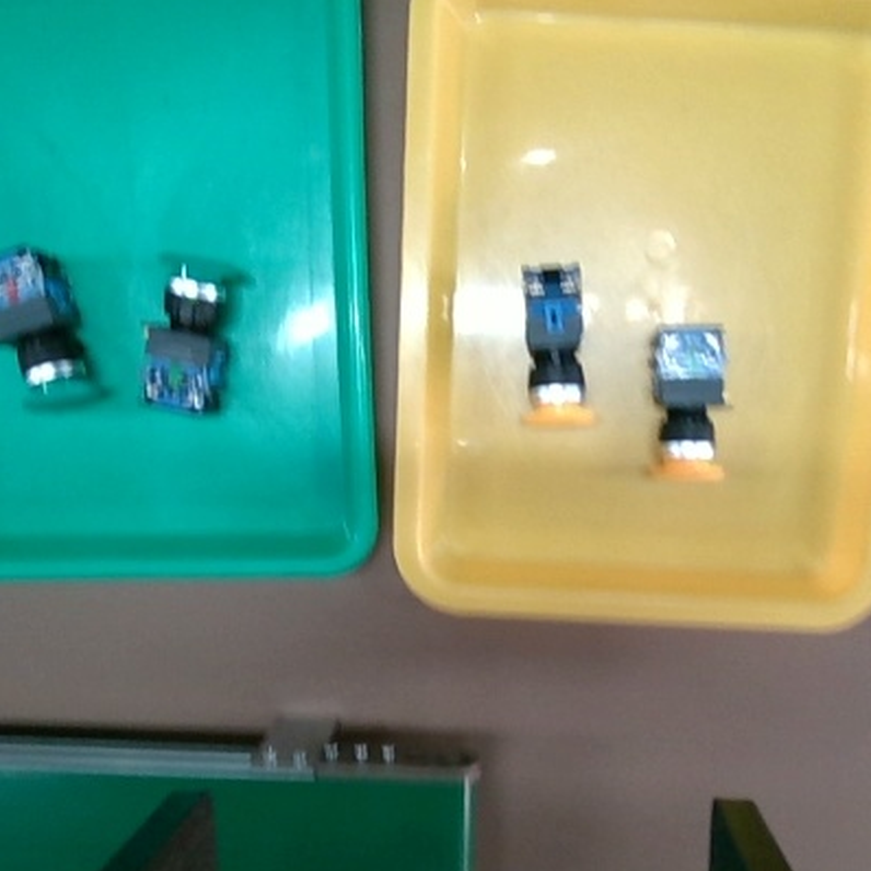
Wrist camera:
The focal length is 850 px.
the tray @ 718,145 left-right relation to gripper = right
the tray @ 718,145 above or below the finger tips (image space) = above
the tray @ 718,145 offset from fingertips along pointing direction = 30.3cm
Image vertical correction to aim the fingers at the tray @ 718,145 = up
